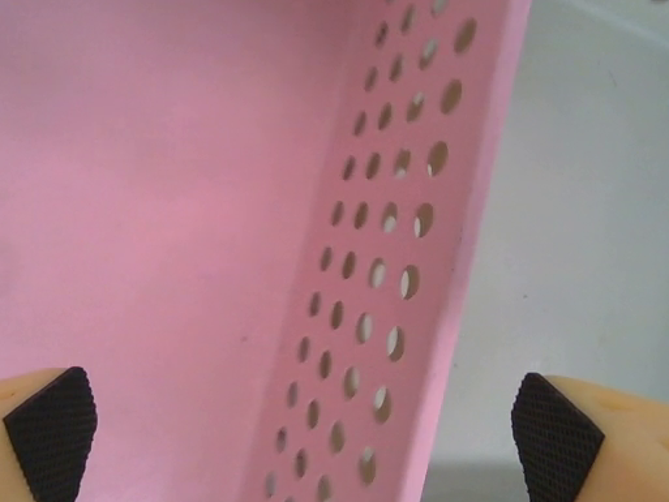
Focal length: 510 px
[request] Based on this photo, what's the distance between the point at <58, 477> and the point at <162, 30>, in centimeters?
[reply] It comes to 13.0 cm.
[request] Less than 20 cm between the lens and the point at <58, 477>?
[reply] yes
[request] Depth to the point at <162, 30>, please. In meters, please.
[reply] Approximately 0.155 m.
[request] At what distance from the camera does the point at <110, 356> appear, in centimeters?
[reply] It's roughly 15.8 cm from the lens.
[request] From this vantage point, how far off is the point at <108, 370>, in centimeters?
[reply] 15.8 cm.
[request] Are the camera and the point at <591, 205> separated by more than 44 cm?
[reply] no
